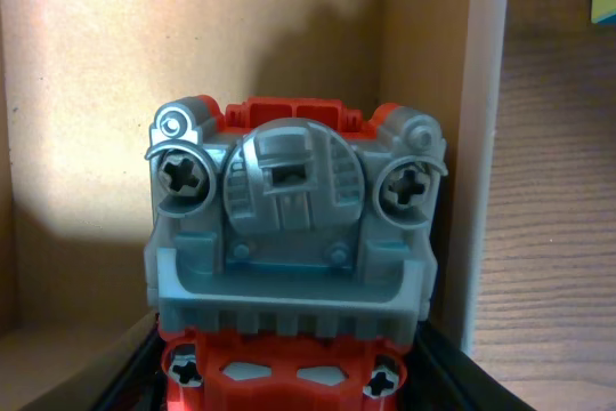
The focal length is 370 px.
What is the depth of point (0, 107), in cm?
17.2
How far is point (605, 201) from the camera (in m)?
0.173
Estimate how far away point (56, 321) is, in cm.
18.9
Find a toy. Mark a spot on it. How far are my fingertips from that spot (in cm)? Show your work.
Where the fingertips would meet: at (281, 340), depth ≈ 9.5 cm
Toy: at (291, 264), depth ≈ 7.2 cm
Forward = object depth - fingertip depth = 7.2 - 9.5 = -2.3 cm
Right of the fingertips ≈ 0.2 cm
Down from the fingertips ≈ -2.3 cm
Total distance = sqrt(forward^2 + right^2 + down^2) = sqrt((-2.3)^2 + 0.2^2 + (-2.3)^2) = 3.3 cm
